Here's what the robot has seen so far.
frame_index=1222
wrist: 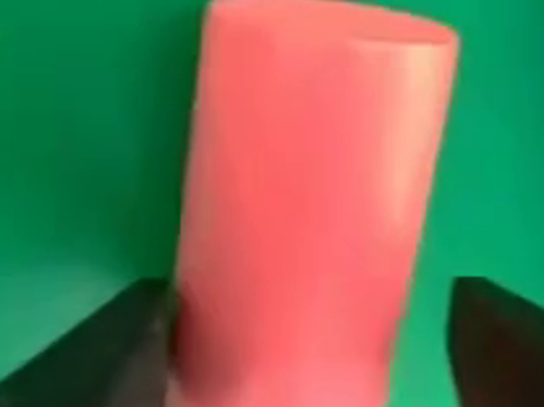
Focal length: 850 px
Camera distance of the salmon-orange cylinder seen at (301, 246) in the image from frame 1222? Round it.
The camera is 4 inches from the salmon-orange cylinder seen at (301, 246) in the image from frame 1222.
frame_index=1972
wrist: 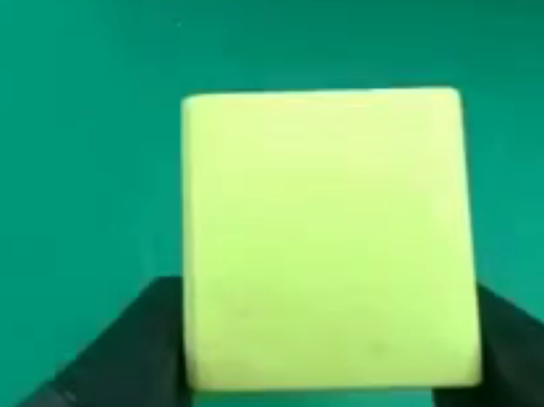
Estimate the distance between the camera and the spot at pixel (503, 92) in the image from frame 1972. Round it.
The camera is 7 inches from the spot at pixel (503, 92) in the image from frame 1972.
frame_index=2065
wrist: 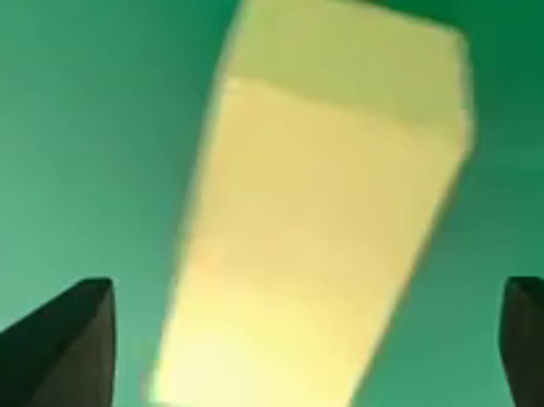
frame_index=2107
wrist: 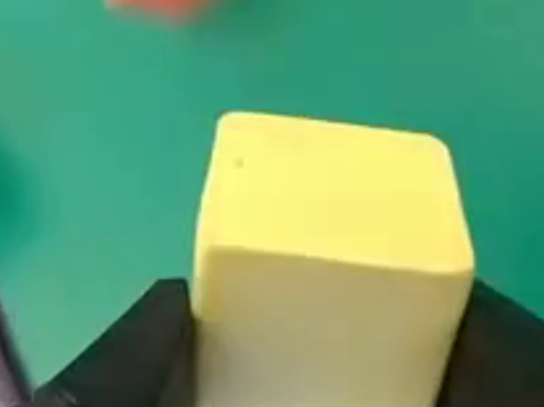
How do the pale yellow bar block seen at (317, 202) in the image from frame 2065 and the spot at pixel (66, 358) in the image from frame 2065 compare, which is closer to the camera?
Closer: the spot at pixel (66, 358) in the image from frame 2065
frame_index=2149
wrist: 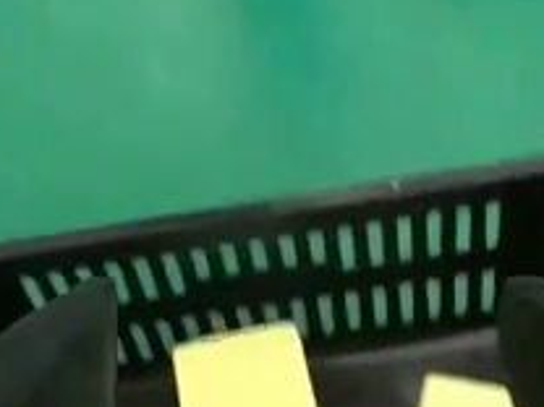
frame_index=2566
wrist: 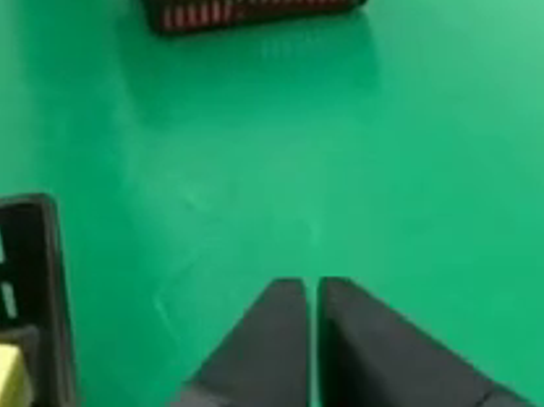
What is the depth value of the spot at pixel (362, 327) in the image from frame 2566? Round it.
Depth: 4 inches.
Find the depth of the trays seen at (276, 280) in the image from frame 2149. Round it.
Somewhere near 8 inches.
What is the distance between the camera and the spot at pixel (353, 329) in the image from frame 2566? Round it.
Depth: 4 inches.
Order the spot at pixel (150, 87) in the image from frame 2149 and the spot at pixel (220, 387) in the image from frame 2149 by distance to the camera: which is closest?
The spot at pixel (220, 387) in the image from frame 2149 is in front.
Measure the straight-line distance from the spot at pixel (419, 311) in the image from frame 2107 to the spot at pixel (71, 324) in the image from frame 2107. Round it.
That's roughly 7 inches.
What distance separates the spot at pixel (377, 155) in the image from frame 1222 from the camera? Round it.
The camera is 4 inches from the spot at pixel (377, 155) in the image from frame 1222.
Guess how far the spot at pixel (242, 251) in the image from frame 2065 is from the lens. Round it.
It's roughly 5 inches from the lens.
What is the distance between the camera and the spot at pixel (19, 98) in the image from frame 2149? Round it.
Its depth is about 12 inches.
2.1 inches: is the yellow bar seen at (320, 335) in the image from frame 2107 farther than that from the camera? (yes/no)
yes
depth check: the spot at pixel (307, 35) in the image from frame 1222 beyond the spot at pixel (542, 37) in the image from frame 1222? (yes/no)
no
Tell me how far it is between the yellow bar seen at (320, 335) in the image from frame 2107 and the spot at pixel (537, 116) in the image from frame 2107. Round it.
Around 4 inches, point to point.
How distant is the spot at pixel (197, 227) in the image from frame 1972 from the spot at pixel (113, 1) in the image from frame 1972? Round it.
Approximately 4 inches.
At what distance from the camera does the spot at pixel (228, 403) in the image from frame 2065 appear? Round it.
I'd estimate 5 inches.
